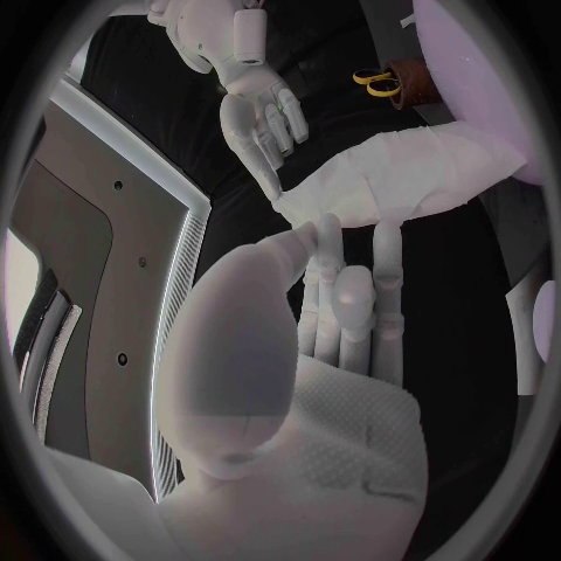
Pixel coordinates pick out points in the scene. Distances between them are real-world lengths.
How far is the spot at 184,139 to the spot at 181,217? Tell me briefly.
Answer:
Close to 55.4 cm.
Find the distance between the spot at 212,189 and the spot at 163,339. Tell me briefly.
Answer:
Looks like 119.3 cm.
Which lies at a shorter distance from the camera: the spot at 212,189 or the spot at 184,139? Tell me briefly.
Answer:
The spot at 184,139, by the look of it.
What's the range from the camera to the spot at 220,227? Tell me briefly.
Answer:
Approximately 126.0 cm.
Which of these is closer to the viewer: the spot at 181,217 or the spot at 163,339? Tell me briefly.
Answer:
That would be the spot at 163,339.
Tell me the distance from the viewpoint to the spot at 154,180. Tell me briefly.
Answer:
Somewhere near 100.7 cm.
